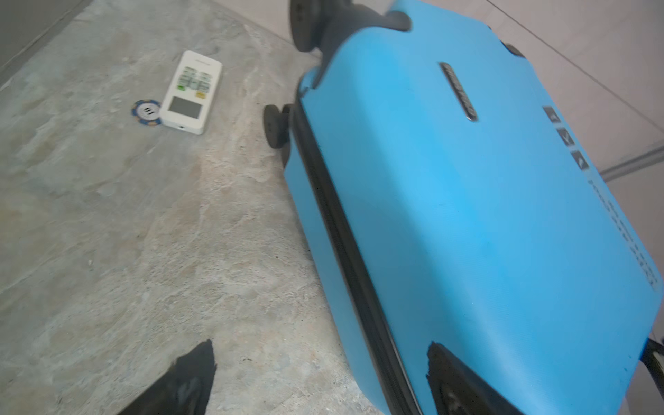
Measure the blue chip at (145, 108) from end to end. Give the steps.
True size ≈ 3.8 cm
Endpoints: (145, 99), (147, 125)
Size in pixels = sqrt((147 - 145)^2 + (125 - 99)^2) = 26 px
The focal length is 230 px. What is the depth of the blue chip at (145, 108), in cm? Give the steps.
Depth = focal length * true size / size in pixels = 230 * 3.8 / 26 = 33.6 cm
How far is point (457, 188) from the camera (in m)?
0.147
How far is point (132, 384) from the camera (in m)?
0.222
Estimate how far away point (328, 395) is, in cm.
27.7
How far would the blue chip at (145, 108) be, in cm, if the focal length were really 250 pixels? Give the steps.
Depth = focal length * true size / size in pixels = 250 * 3.8 / 26 = 36.5 cm
